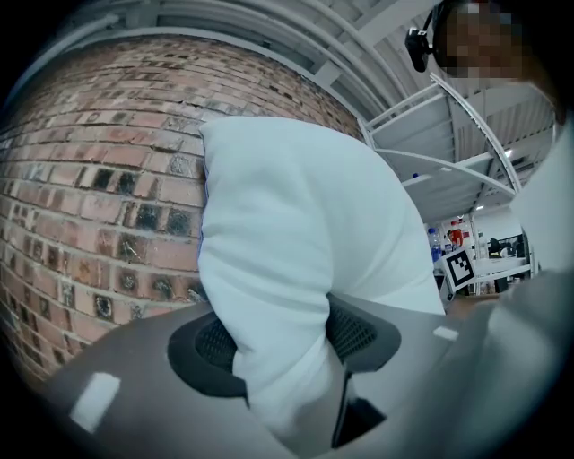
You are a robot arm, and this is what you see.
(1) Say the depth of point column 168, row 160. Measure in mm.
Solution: 217mm
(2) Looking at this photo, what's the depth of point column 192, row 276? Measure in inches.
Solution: 8.3in
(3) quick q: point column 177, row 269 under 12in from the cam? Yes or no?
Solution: Yes
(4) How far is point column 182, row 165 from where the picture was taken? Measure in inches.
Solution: 9.2in
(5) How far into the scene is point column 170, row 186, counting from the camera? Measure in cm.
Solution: 21.7cm
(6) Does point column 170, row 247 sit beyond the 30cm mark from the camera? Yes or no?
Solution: No
